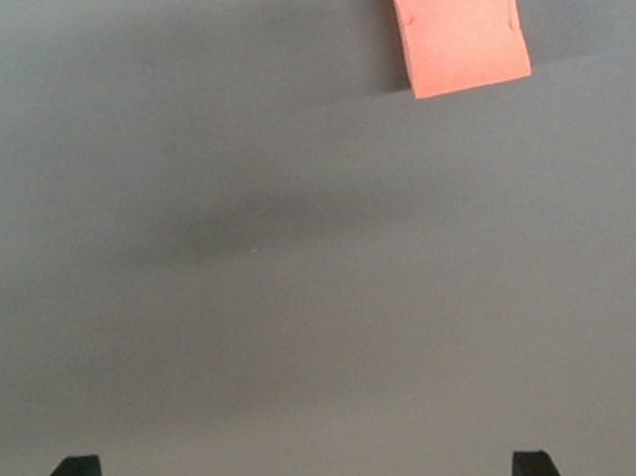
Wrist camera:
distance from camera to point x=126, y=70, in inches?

~16 in

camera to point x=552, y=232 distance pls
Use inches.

~17 in

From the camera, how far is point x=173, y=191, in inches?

~17 in

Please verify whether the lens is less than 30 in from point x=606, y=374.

Yep

